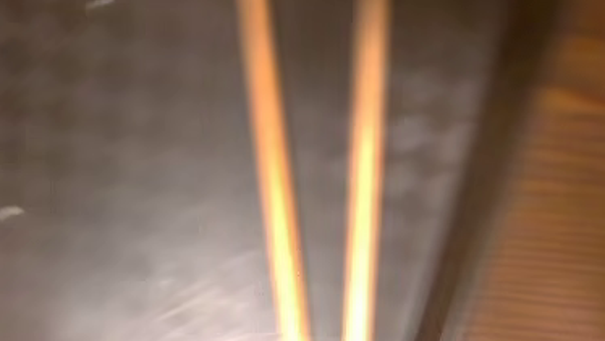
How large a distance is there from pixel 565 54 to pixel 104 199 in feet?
0.567

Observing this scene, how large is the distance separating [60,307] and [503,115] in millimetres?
184

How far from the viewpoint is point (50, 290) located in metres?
0.203

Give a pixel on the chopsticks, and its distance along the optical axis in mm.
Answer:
(277,225), 196 mm

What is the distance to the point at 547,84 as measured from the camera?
0.187 m

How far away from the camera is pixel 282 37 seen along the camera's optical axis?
18.1 centimetres

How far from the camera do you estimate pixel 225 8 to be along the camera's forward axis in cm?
17.9

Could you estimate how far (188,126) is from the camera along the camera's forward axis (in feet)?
0.618

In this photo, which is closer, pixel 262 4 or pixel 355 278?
pixel 262 4

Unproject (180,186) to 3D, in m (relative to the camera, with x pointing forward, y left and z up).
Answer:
(0.193, 0.045, -0.006)

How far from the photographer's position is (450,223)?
0.638 ft

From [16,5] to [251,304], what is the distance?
135mm

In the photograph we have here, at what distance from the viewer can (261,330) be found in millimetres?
205

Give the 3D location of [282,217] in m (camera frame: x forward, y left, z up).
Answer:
(0.195, 0.008, -0.018)

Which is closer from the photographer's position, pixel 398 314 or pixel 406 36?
pixel 406 36

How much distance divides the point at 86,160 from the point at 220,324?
0.265 feet

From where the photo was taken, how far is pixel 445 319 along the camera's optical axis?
204mm
